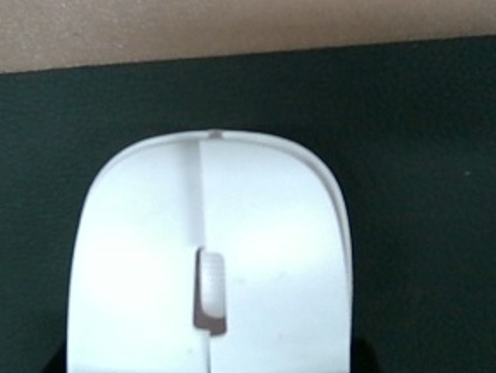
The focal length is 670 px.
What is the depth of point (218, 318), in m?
0.127
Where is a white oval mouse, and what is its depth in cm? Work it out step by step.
Pixel: (208, 336)
Edges: (67, 338), (349, 338)
Apparent size = 349 - 67 = 282 px
Real size ≈ 5.5 cm
Distance from the camera = focal length · real size / apparent size = 670 · 5.5 / 282 = 13.1 cm
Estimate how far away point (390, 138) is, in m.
0.161
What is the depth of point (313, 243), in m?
0.129
